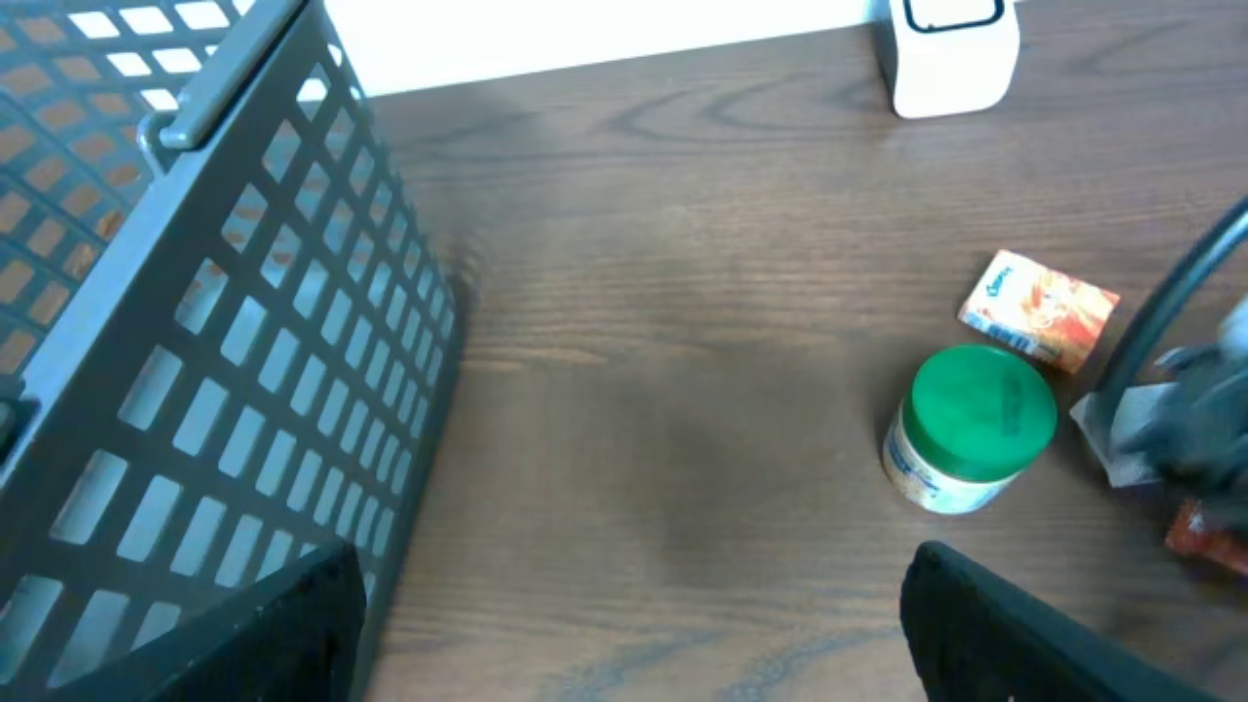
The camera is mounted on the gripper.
Let me know the depth of the small orange-and-white packet near column 1034, row 309. I need it in mm.
Approx. 389 millimeters.
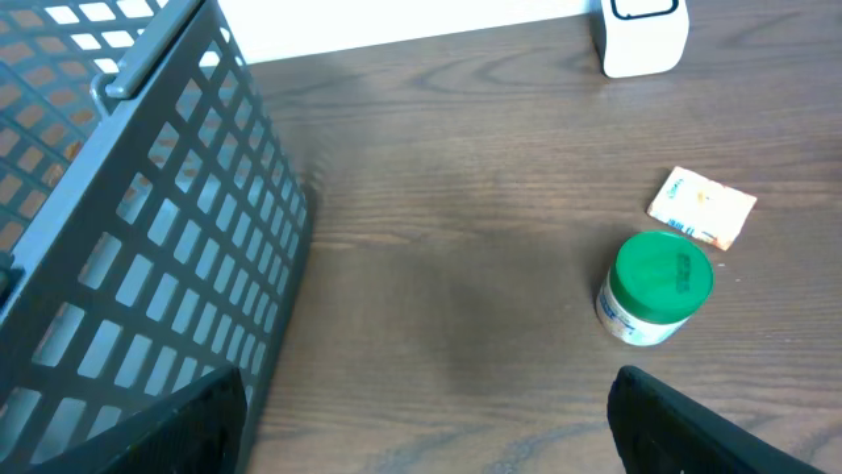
Let me know the depth of the green-lidded jar. I need it in mm.
Approx. 303 millimeters.
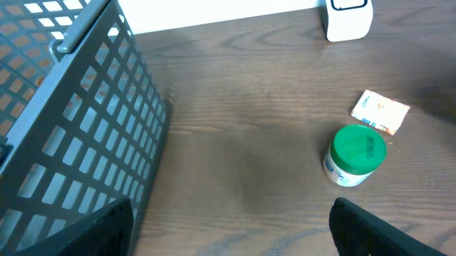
Let me know the depth of the green-lidded jar. I need it in mm.
Approx. 303 millimeters.
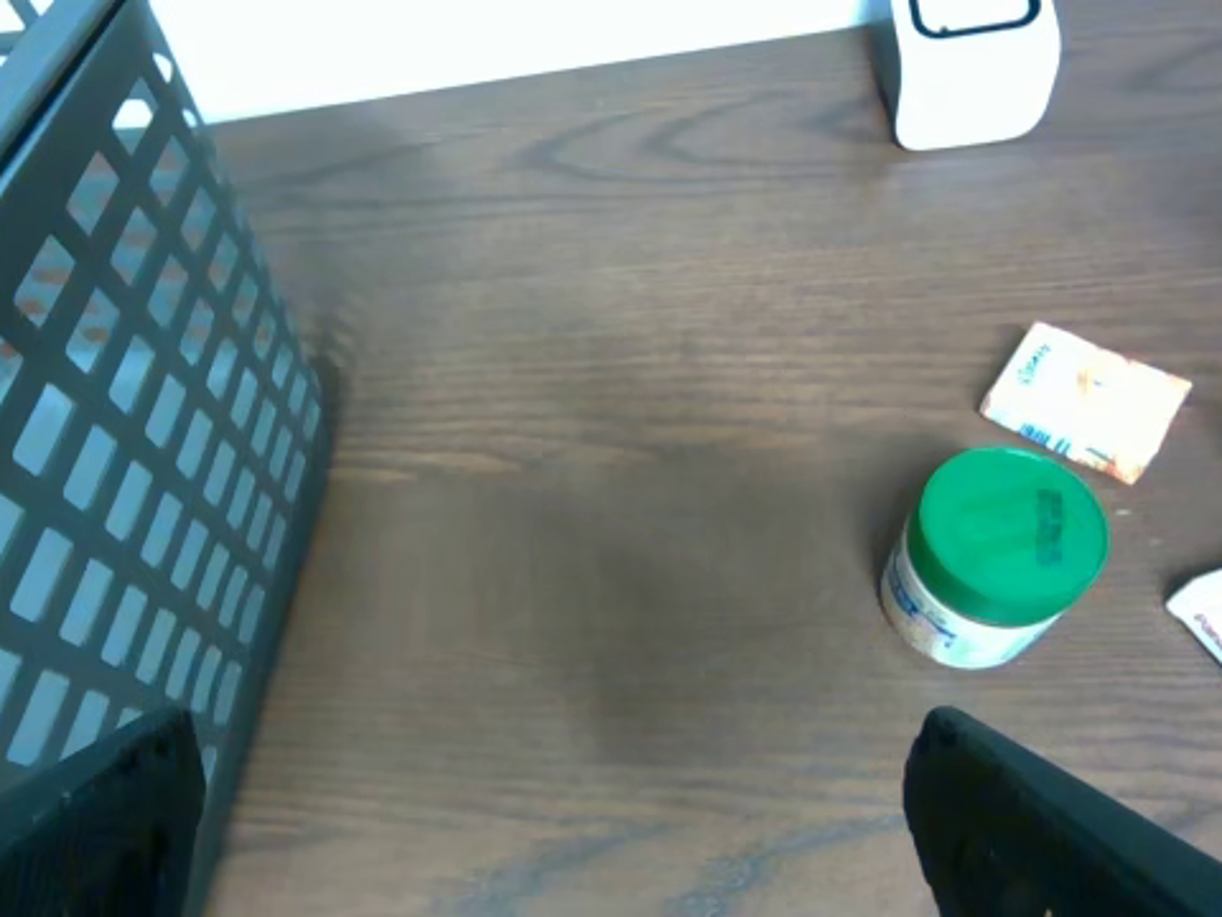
Let me know the depth of the green-lidded jar. I need it in mm.
Approx. 303 millimeters.
